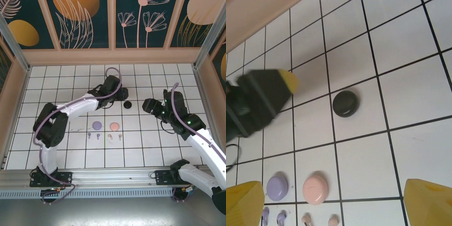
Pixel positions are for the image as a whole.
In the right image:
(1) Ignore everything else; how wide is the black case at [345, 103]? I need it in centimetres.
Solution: Somewhere near 4.9 centimetres.
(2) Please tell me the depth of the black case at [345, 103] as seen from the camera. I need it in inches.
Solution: About 13.4 inches from the camera.
